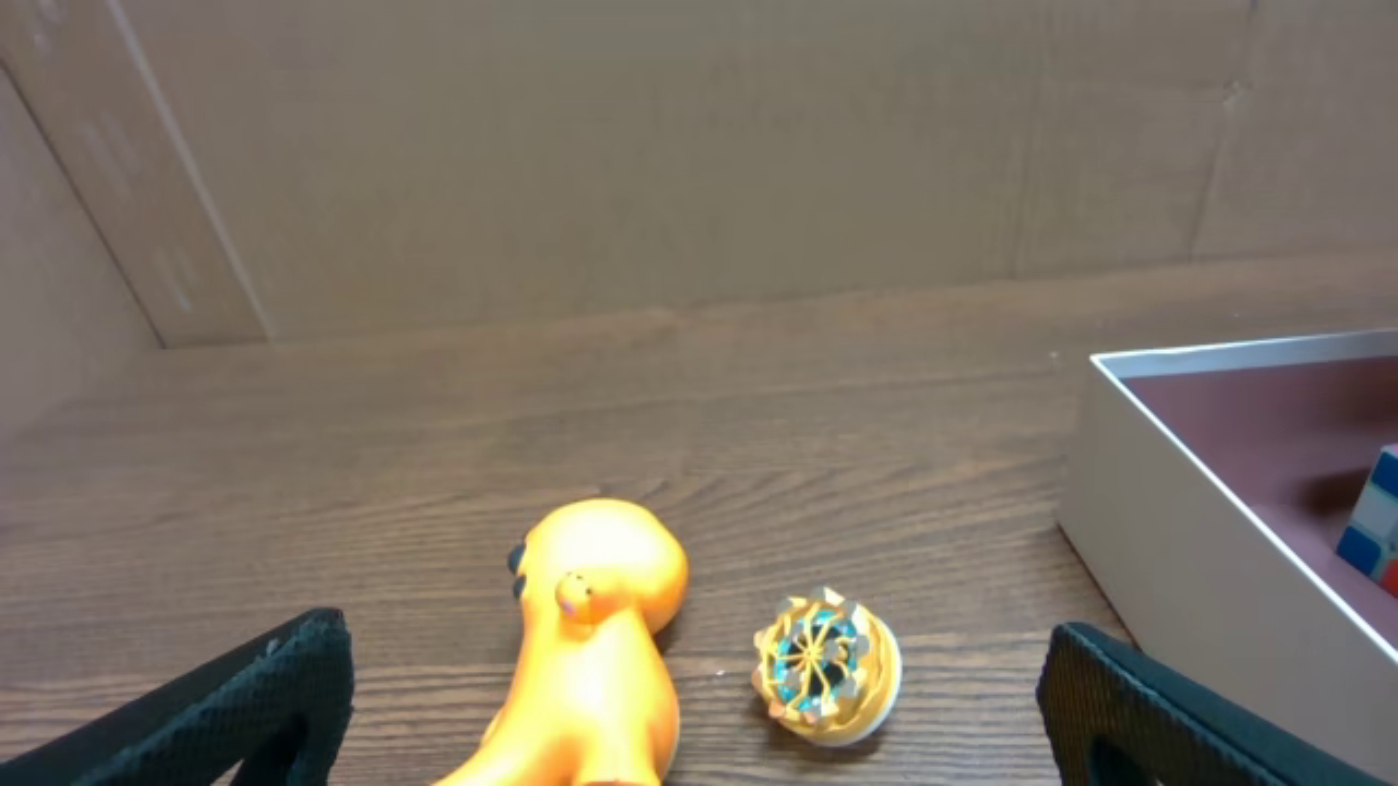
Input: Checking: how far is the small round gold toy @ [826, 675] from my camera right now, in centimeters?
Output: 24.6
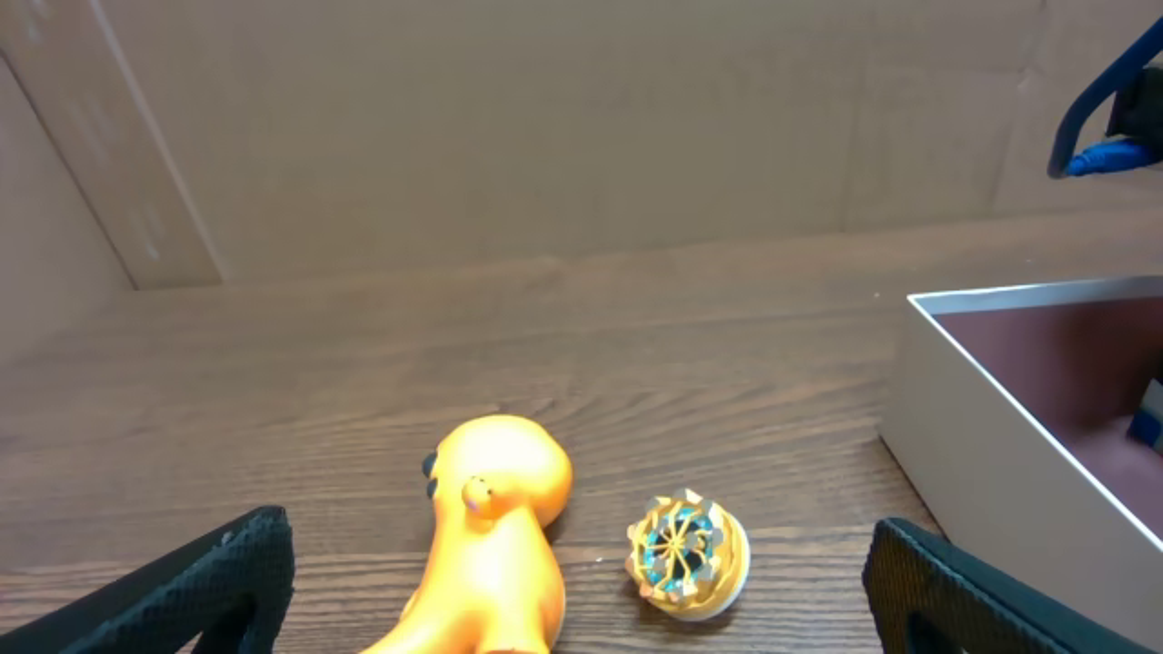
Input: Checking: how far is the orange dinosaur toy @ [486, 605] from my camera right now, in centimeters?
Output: 20.3
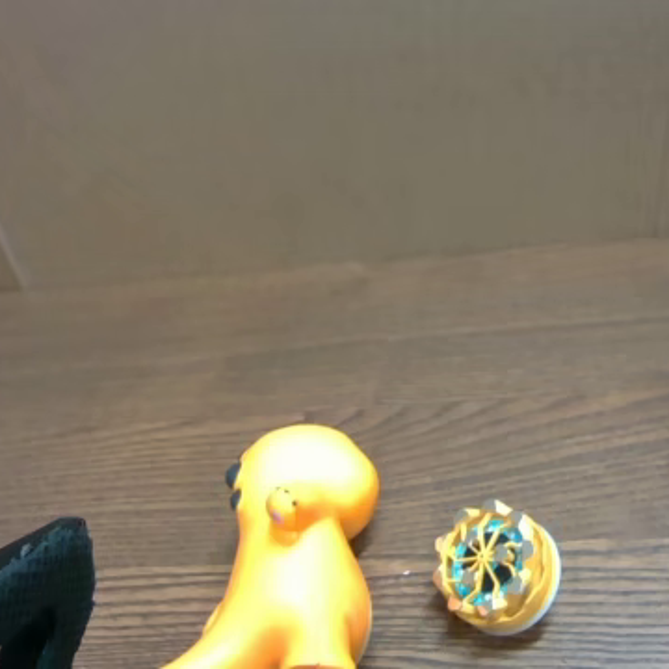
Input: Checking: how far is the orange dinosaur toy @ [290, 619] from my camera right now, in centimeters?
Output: 20.2
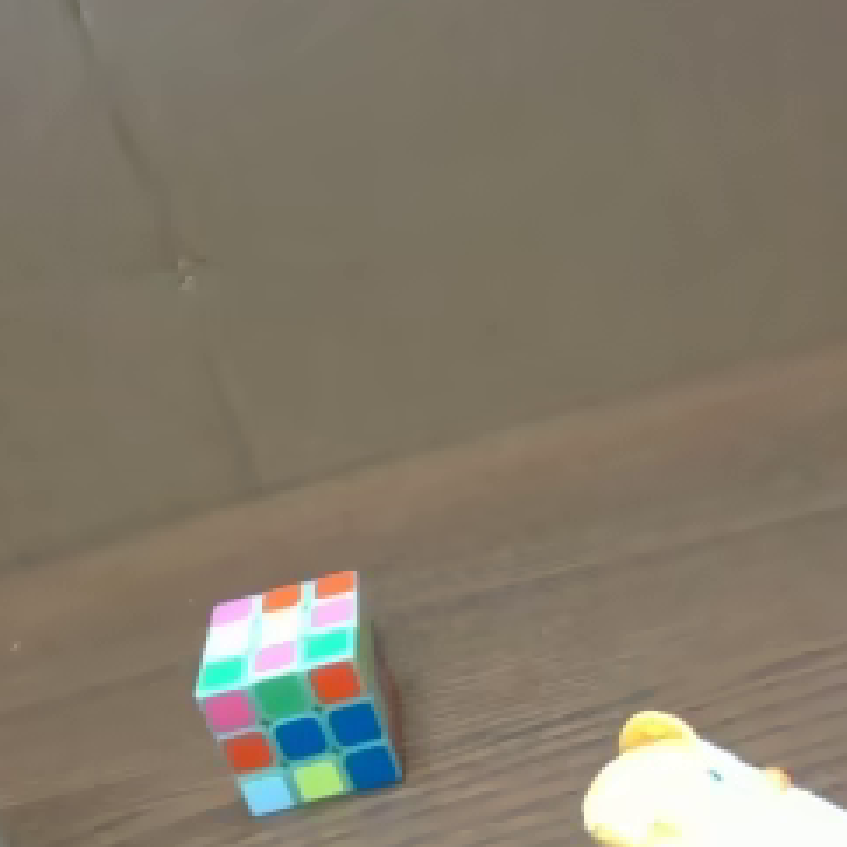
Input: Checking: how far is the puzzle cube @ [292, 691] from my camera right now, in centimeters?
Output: 37.6
